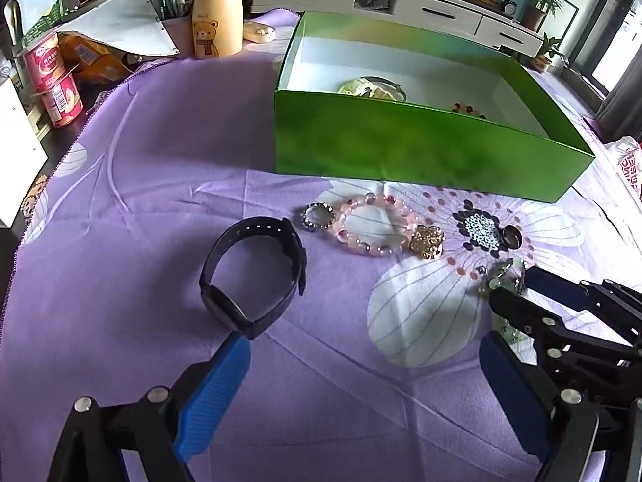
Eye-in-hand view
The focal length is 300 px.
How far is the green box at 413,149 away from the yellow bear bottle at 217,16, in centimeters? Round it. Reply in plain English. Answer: The actual distance between the green box at 413,149 and the yellow bear bottle at 217,16 is close to 31 cm.
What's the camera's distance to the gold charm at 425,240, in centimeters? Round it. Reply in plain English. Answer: The gold charm at 425,240 lies at roughly 20 cm from the camera.
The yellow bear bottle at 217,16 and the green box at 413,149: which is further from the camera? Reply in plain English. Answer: Between the yellow bear bottle at 217,16 and the green box at 413,149, the more distant from the lens is the yellow bear bottle.
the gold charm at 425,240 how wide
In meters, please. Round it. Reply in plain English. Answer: The real-world width of the gold charm at 425,240 is close to 0.02 m.
